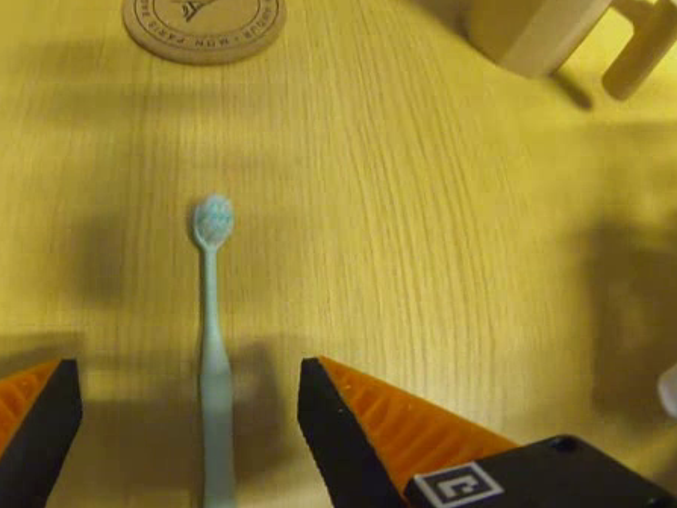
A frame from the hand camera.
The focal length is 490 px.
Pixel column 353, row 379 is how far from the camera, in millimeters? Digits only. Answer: 150
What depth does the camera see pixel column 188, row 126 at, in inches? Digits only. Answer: 8
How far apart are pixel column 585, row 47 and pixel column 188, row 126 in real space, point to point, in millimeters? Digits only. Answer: 310
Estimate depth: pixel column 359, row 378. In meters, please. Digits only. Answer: 0.15
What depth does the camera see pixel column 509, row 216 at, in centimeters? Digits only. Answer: 24
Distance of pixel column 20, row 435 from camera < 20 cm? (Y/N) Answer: Y.
